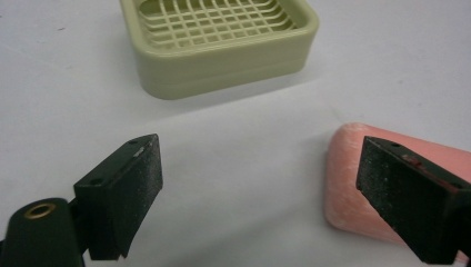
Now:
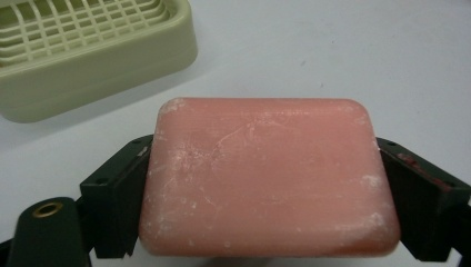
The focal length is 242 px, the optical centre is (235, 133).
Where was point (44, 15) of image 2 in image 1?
[182, 9]
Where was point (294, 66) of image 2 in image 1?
[392, 84]
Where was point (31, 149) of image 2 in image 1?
[172, 123]
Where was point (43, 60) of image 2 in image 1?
[205, 47]
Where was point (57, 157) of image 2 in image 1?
[194, 133]
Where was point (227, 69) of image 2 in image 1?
[333, 78]
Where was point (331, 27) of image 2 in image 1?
[422, 53]
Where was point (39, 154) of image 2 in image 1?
[179, 128]
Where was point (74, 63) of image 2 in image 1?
[226, 54]
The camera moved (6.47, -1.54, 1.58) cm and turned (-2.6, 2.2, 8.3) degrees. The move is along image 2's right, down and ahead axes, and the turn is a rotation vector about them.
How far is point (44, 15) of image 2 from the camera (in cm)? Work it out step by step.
In image 1: (182, 9)
Lens distortion: small
Without the rotation = (182, 9) rotated by (2.6, -2.2, -8.3) degrees = (152, 3)
Disparity in x = 152 - 44 = 108 px
Pixels from centre = 152 - 235 = -83 px
Depth = (focal length * move right - pixels from centre * move ahead) / disparity = (242 * 6.47 - (-83) * 1.58) / 108 = (1565.74 - (-131.14)) / 108 = 1696.88 / 108 = 15.7 cm
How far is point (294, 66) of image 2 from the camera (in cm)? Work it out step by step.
In image 1: (392, 84)
Lens distortion: small
Without the rotation = (392, 84) rotated by (2.6, -2.2, -8.3) degrees = (372, 52)
Disparity in x = 372 - 294 = 78 px
Pixels from centre = 372 - 235 = 137 px
Depth = (focal length * move right - pixels from centre * move ahead) / disparity = (242 * 6.47 - 137 * 1.58) / 78 = (1565.74 - 216.46) / 78 = 1349.28 / 78 = 17.3 cm
